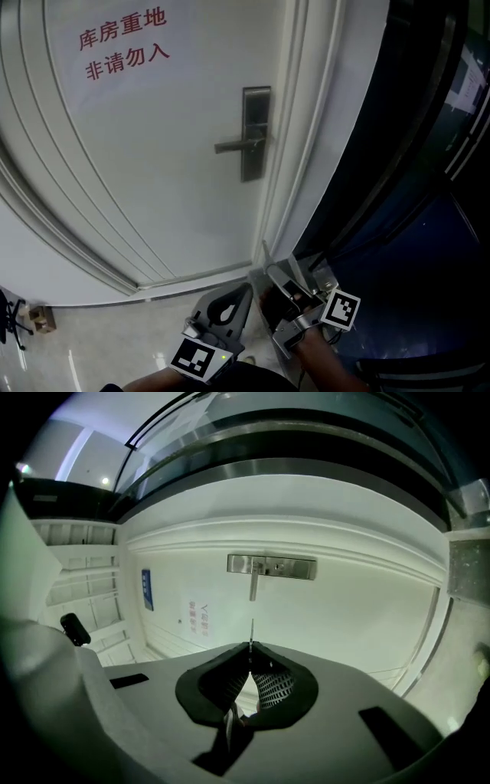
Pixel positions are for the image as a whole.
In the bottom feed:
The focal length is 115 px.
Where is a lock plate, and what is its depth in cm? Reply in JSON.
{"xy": [272, 567], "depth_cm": 39.8}
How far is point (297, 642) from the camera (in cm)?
40.9
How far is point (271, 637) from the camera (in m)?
0.439
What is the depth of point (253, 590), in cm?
39.7
